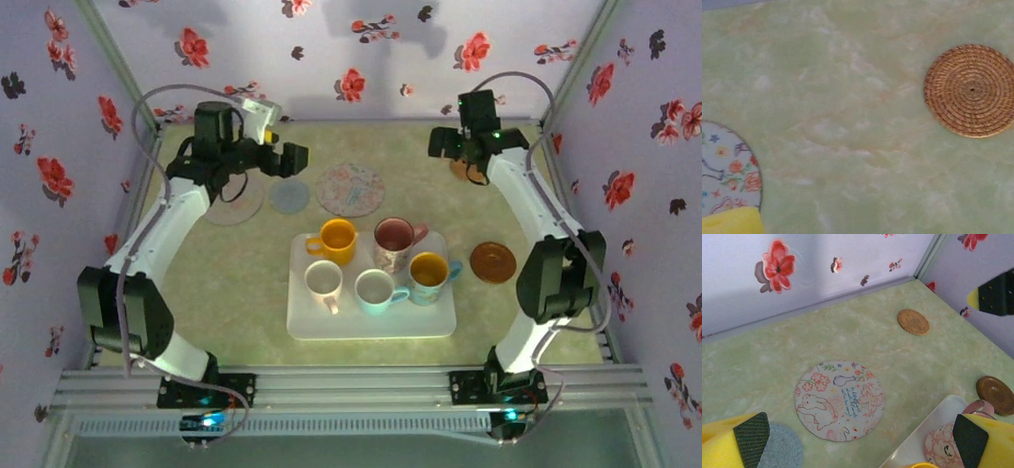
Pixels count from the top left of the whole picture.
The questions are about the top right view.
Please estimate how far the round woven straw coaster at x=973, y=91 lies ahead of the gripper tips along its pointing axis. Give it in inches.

roughly 8.8in

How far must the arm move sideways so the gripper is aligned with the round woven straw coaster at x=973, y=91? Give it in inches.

right by 3.5in

